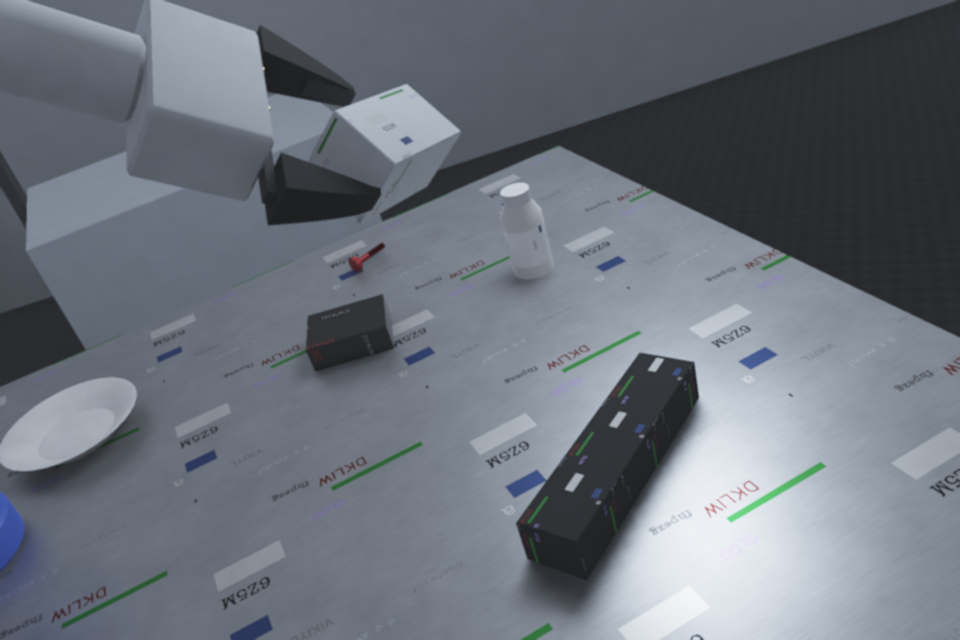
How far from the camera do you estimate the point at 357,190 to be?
45.0 centimetres

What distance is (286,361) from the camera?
2.967 feet

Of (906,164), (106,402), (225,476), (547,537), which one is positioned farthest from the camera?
(906,164)

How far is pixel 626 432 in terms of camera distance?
629 mm

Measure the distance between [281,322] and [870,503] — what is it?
2.117 feet

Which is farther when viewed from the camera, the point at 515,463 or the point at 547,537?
the point at 515,463

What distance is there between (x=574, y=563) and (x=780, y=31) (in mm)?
3603

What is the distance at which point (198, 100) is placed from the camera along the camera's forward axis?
40.8 centimetres

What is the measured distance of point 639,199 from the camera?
1012 mm

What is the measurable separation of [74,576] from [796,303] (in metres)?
0.66

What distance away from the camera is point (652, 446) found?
63.4 cm

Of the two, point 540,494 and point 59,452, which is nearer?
point 540,494

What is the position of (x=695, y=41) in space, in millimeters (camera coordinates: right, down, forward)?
(905, -1170, 3597)

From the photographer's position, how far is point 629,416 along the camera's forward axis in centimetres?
64.3

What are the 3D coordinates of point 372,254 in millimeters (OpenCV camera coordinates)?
(-131, -80, 1043)

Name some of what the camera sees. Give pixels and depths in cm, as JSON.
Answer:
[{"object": "plate", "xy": [68, 424], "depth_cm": 89.9}, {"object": "box", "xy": [608, 465], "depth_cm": 60.6}]

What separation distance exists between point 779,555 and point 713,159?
8.838ft

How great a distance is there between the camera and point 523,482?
0.67 meters
